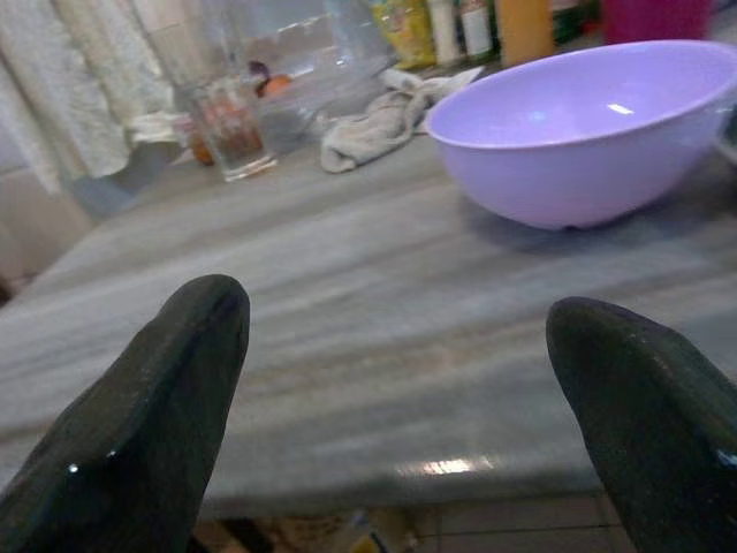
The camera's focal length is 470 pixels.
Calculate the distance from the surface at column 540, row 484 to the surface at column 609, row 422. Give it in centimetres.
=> Roughly 7.8 cm
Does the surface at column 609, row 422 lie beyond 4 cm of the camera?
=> Yes
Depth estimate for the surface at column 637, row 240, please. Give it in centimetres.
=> Roughly 21.5 cm
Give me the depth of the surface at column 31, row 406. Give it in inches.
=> Roughly 9.8 in
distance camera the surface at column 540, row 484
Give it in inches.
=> Roughly 5.7 in
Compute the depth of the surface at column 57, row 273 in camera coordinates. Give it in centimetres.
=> Roughly 41.5 cm
